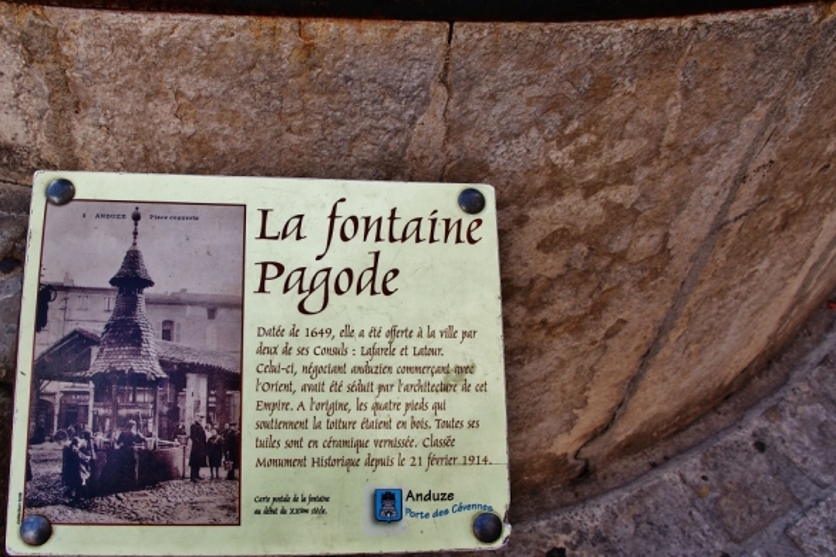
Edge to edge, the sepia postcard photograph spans 125 millimetres.
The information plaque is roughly 296 millimetres across.
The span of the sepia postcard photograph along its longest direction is 194 millimetres.
